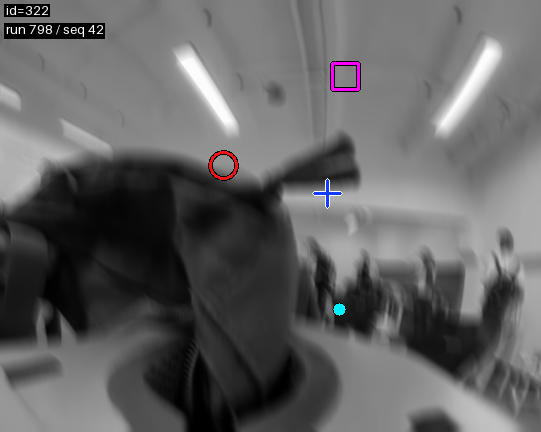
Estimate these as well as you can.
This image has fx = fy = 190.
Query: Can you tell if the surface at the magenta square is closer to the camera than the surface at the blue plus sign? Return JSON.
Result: {"value": true}
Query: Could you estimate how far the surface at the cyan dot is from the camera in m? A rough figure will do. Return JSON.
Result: {"value_m": 1.9}
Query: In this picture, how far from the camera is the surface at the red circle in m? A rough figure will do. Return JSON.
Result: {"value_m": 3.8}
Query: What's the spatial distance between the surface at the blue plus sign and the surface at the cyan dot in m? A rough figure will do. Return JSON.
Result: {"value_m": 1.9}
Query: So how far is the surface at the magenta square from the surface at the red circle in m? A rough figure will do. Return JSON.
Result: {"value_m": 2.8}
